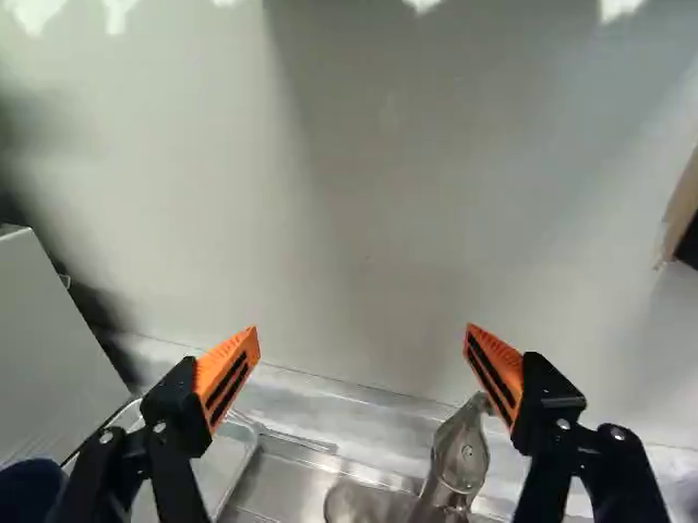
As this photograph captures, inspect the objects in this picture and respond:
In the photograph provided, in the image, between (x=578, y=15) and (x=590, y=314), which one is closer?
(x=578, y=15)

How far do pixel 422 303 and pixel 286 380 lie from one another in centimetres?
24.0

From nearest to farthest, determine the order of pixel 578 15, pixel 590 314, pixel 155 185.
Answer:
1. pixel 578 15
2. pixel 590 314
3. pixel 155 185

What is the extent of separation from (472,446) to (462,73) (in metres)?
0.29

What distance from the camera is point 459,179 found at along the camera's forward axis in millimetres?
221

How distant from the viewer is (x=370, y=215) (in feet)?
0.83

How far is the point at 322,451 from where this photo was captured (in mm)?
386

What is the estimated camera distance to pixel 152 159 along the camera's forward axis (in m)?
0.28

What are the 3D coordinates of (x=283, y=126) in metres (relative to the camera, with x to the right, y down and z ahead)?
(-0.068, -0.130, 0.234)

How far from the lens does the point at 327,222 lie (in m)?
0.27

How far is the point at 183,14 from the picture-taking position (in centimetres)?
20.9

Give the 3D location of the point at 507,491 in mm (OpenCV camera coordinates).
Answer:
(202, 299, 345)

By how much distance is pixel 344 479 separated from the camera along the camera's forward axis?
1.161 ft

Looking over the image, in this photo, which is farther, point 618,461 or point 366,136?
point 366,136

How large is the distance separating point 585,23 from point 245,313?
423 mm

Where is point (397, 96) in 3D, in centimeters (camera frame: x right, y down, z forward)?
(3.1, -13.7, 20.3)

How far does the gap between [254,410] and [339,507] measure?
0.19m

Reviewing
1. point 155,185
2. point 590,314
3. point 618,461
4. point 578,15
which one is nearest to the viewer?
point 618,461

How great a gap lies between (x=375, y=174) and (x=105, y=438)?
0.770 feet

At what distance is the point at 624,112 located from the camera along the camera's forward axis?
0.17 metres

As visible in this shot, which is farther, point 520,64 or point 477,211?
point 477,211

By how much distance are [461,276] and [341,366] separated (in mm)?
209

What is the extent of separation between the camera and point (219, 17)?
0.20 metres
